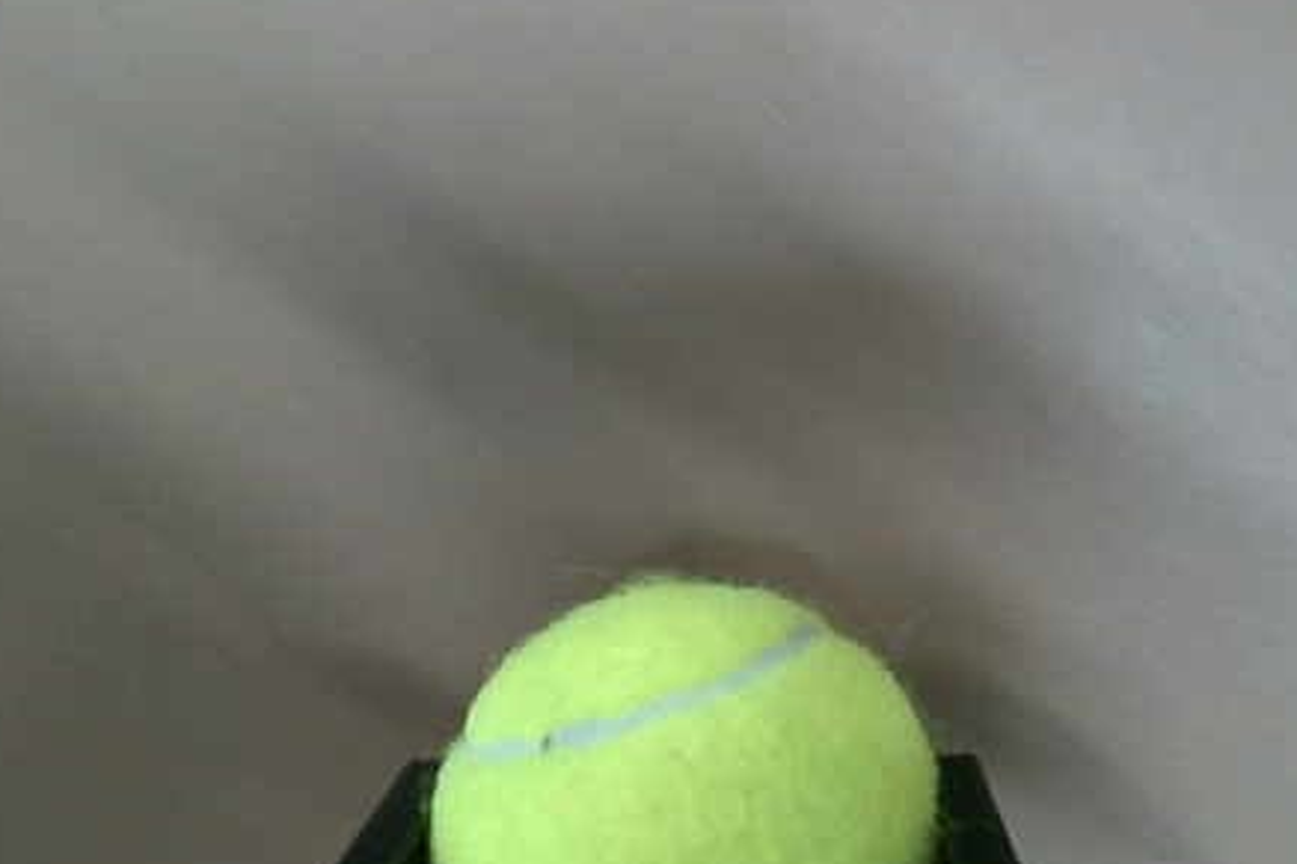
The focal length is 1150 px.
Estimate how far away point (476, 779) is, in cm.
12.0
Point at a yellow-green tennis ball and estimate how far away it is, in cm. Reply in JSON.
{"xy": [687, 788], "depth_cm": 11.1}
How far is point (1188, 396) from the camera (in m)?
0.18
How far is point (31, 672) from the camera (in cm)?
20.5
